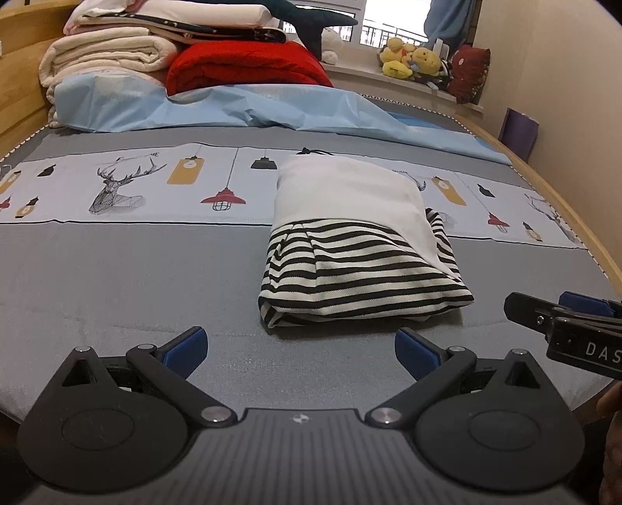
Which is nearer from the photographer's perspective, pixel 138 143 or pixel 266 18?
pixel 138 143

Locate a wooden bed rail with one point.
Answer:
(563, 209)

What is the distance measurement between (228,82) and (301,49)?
32.4 cm

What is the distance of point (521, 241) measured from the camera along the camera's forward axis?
1.720ft

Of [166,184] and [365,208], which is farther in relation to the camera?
[166,184]

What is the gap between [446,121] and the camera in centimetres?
121.1

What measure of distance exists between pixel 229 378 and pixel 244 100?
789 millimetres

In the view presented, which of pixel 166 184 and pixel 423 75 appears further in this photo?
pixel 423 75

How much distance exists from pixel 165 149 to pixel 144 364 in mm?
686

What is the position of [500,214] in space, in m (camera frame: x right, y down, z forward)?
(0.502, -0.116, 0.597)

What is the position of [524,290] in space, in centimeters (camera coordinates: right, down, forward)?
(40.3, 5.5, 40.7)

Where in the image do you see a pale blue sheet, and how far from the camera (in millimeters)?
[248,105], 761 millimeters

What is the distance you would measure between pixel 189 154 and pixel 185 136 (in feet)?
0.436

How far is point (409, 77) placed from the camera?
1235 mm

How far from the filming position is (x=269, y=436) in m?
0.052

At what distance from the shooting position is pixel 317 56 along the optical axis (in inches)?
35.93

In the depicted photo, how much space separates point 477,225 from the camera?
1.767ft

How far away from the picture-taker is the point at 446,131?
3.256ft

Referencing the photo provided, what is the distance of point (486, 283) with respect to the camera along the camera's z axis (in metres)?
0.407

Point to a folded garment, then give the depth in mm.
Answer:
[361, 248], 322 mm
